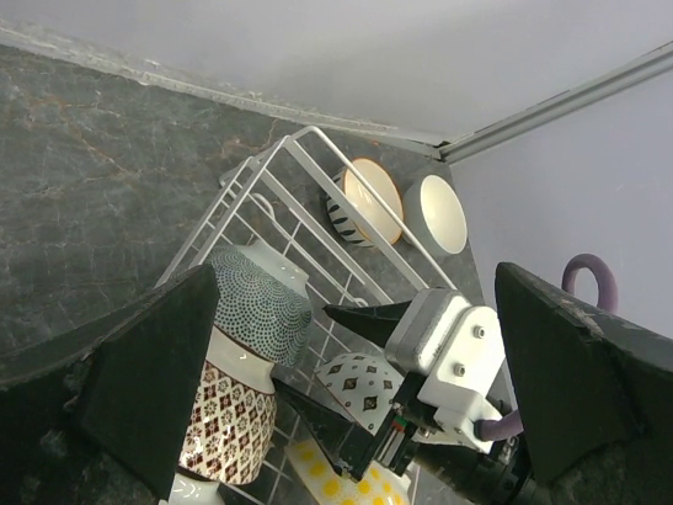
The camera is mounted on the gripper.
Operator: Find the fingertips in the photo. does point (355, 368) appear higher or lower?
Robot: Point (355, 368) is lower in the photo.
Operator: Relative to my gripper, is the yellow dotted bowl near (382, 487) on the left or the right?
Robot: My answer: right.
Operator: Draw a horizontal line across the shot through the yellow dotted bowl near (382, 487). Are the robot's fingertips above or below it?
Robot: In the shot, the robot's fingertips are above the yellow dotted bowl near (382, 487).
